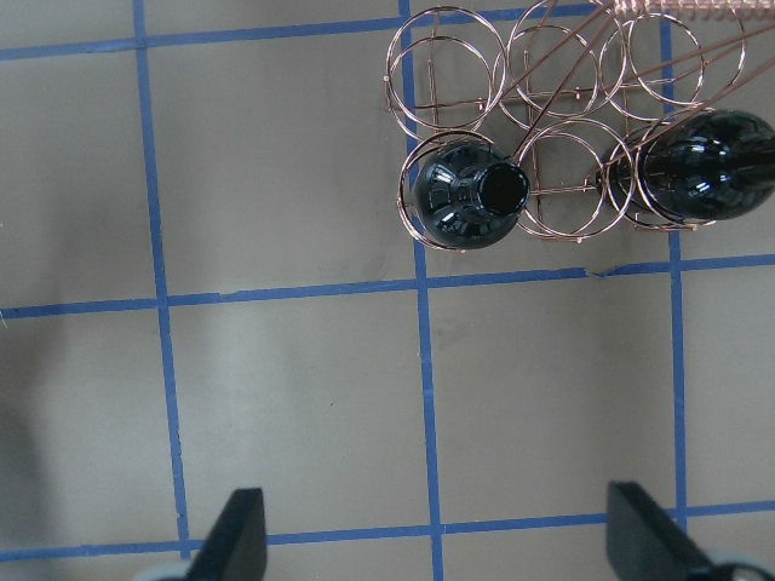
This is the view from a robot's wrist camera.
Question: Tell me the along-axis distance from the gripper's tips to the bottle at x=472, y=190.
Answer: 0.122m.

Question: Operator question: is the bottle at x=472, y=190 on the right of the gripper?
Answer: Yes.

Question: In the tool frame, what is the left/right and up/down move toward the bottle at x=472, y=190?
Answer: Right by 0.028m, up by 0.097m.

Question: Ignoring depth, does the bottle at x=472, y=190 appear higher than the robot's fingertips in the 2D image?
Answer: Yes.

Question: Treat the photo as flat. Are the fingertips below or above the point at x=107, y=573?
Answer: Above.

